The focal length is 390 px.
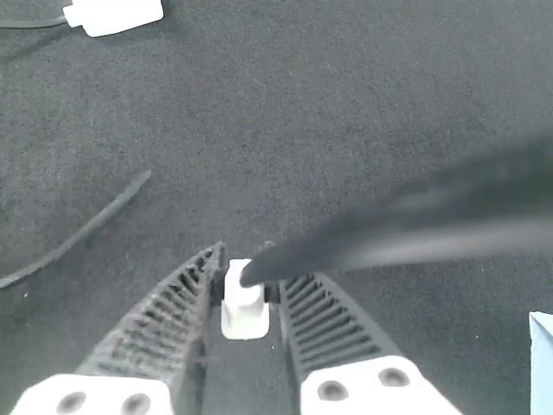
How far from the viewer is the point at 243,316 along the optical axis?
0.391 ft

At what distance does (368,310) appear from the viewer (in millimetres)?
222

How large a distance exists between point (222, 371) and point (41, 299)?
0.101m

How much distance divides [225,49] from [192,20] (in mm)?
30

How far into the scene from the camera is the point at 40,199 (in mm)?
216

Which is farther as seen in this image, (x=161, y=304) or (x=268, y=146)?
(x=268, y=146)

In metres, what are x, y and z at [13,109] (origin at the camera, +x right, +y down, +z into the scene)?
(-0.149, -0.053, 0.227)

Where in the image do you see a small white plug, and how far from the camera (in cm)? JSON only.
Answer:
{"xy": [244, 314], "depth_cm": 11.9}

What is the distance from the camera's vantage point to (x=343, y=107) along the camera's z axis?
0.828 feet

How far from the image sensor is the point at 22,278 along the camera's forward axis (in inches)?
8.09

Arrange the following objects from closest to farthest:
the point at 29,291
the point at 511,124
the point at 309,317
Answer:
1. the point at 309,317
2. the point at 29,291
3. the point at 511,124

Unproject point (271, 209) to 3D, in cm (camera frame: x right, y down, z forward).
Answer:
(0.0, 0.5, 23.0)

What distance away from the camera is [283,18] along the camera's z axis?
0.865 ft

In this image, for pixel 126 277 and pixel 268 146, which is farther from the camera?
pixel 268 146

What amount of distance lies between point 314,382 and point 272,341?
14.4cm

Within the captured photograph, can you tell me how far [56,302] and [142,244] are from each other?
0.167ft

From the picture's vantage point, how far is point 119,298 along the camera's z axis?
0.209 metres

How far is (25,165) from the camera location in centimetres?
22.0
